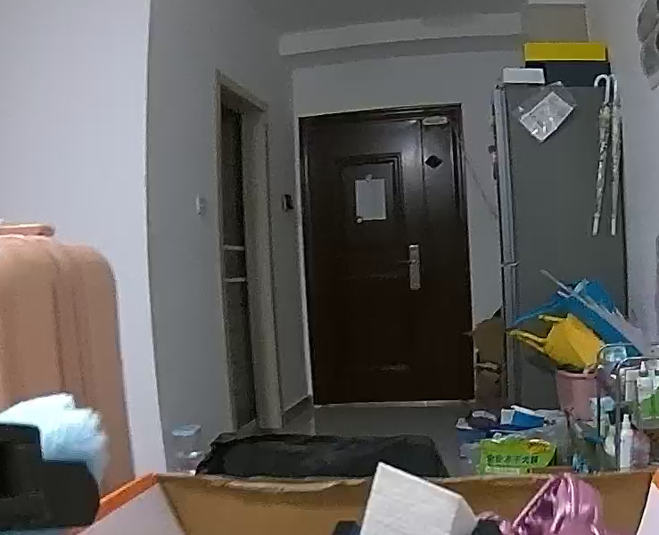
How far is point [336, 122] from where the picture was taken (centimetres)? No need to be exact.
Approximately 493 centimetres.
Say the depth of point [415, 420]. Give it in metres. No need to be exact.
Approximately 4.32 metres.
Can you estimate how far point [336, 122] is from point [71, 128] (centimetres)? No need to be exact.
My estimate is 246 centimetres.
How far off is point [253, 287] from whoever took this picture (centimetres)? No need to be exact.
The depth is 417 centimetres.
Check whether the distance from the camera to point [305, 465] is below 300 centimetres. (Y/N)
Y
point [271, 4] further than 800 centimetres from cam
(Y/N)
N
